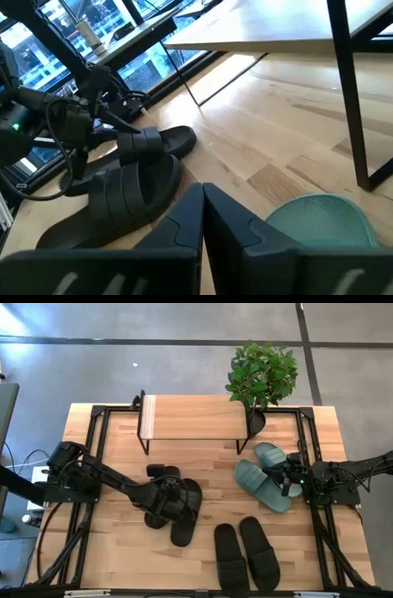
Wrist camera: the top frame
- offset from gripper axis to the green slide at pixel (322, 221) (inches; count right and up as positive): +4, -3
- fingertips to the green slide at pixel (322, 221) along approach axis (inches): 3
